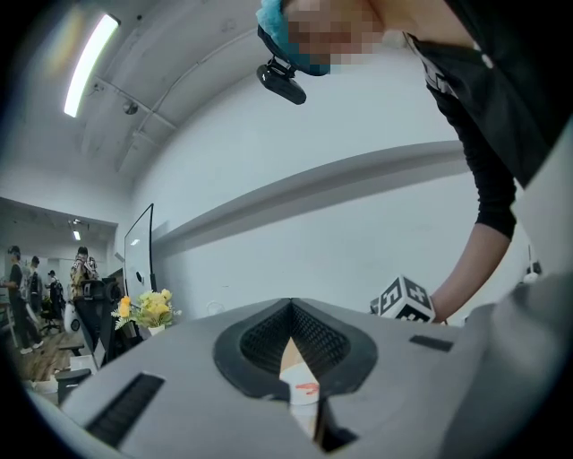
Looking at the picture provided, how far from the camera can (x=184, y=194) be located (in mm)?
902

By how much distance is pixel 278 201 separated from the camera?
31.52 inches

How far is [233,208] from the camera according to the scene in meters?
0.827

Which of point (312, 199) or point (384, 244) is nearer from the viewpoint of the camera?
point (384, 244)

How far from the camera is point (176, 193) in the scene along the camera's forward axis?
954mm

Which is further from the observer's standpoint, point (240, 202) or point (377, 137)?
point (240, 202)

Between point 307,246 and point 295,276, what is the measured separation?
7.04 inches

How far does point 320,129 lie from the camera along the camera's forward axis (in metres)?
0.624

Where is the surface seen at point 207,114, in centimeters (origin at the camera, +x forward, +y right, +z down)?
(104.5, -86.0, -123.0)

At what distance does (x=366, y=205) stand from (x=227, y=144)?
986mm

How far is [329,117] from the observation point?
24.32 inches

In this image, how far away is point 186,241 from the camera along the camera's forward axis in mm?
1039

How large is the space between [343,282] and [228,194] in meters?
0.802

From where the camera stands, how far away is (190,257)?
39.55 inches

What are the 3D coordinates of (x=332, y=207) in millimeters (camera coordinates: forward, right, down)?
(698, 237, -120)

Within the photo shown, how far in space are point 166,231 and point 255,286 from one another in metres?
0.924

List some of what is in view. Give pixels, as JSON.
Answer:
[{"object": "orange shrimp", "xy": [311, 386]}]

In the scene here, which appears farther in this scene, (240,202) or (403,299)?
(240,202)
